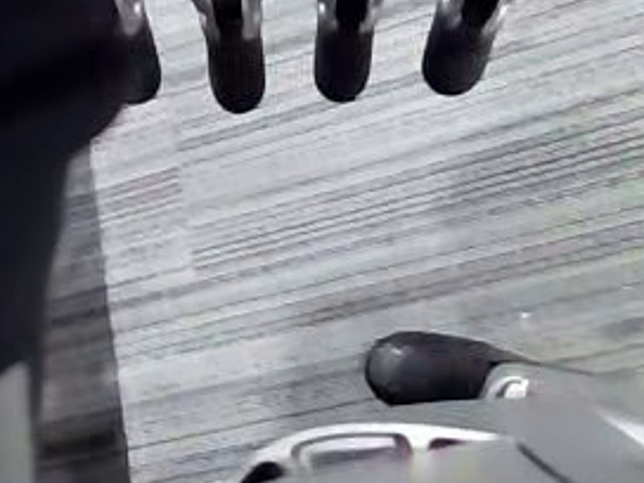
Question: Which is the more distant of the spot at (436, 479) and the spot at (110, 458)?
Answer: The spot at (110, 458)

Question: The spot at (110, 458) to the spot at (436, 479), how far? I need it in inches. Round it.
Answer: About 22 inches

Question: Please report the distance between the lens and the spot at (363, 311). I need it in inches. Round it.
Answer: About 23 inches

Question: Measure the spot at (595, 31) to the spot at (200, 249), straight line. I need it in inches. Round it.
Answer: About 15 inches

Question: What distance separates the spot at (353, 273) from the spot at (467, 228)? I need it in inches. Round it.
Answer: About 4 inches

